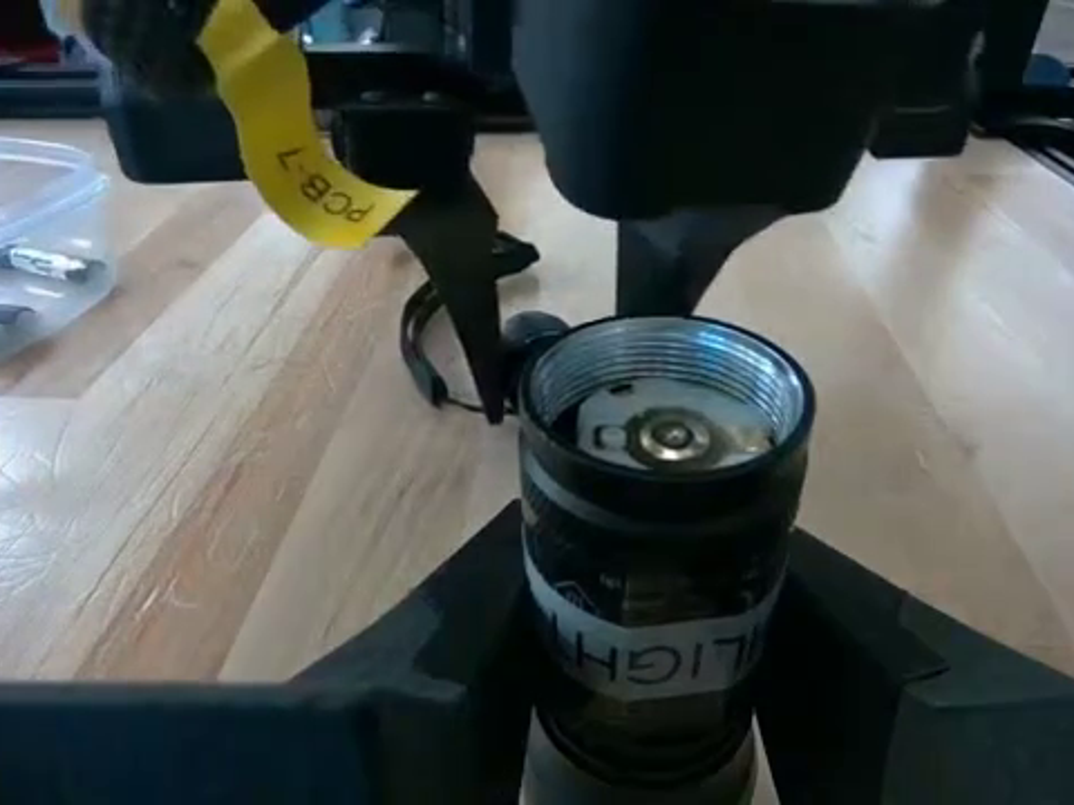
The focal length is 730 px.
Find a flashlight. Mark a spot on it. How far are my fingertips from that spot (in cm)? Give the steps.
Where the fingertips would meet: at (630, 534), depth ≈ 11.0 cm
Flashlight: at (670, 403), depth ≈ 7.7 cm
Ahead = object depth - fingertip depth = 7.7 - 11.0 = -3.3 cm
Right of the fingertips ≈ 0.1 cm
Down from the fingertips ≈ -1.9 cm
Distance = sqrt(ahead^2 + right^2 + down^2) = sqrt((-3.3)^2 + 0.1^2 + (-1.9)^2) = 3.8 cm
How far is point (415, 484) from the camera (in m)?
0.196
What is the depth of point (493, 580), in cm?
7.8
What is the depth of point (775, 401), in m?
0.074
